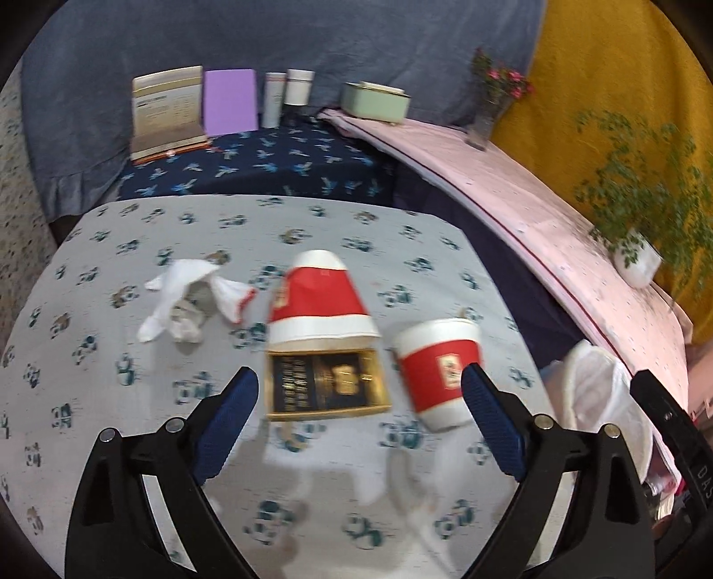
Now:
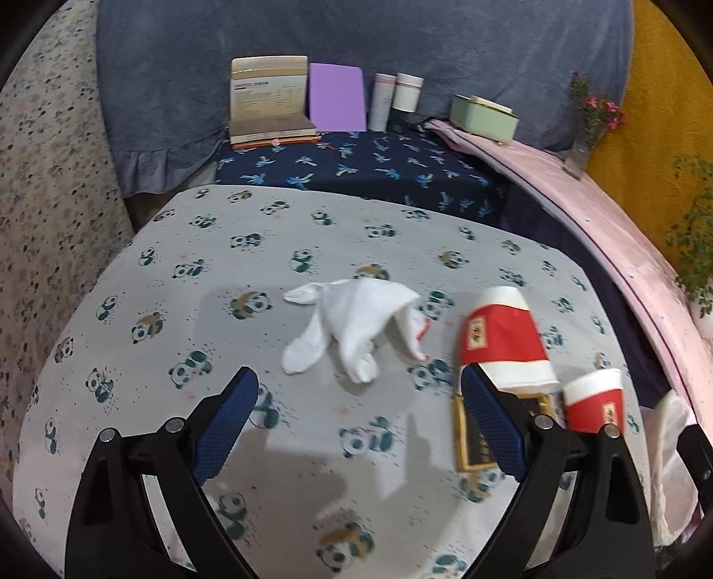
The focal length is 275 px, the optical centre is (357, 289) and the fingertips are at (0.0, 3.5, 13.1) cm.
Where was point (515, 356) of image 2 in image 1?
[317, 311]
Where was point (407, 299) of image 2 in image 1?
[207, 272]
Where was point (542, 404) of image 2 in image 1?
[365, 358]
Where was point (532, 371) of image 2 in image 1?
[337, 324]
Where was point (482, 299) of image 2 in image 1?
[292, 265]
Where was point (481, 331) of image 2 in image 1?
[285, 292]
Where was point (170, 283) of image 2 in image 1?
[74, 290]
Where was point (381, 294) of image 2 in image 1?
[186, 270]
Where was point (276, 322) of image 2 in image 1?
[139, 306]
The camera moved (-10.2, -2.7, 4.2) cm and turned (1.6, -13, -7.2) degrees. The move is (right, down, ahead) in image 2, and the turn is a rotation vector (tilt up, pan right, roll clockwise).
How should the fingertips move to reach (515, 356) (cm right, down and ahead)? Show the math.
Match in image 1: (317, 311)
Lens distortion: too large to triangulate
Depth ≈ 17.3 cm
Right of the camera ≈ 11.5 cm
Down from the camera ≈ 4.9 cm
From the fingertips = (right, down, depth) - fingertips = (11.5, 4.9, 17.3) - (0.0, 3.5, 13.1) = (11.5, 1.4, 4.2) cm
Between the fingers? no
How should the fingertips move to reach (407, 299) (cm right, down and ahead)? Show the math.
Match in image 1: (207, 272)
Lens distortion: too large to triangulate
Depth ≈ 17.1 cm
Right of the camera = (x - centre x) * depth / focal length = (407 - 357) * 17.1 / 275 = 3.1 cm
Down from the camera = (y - centre y) * depth / focal length = (299 - 289) * 17.1 / 275 = 0.6 cm
From the fingertips = (right, down, depth) - fingertips = (3.1, 0.6, 17.1) - (0.0, 3.5, 13.1) = (3.1, -2.9, 4.0) cm
Between the fingers? no
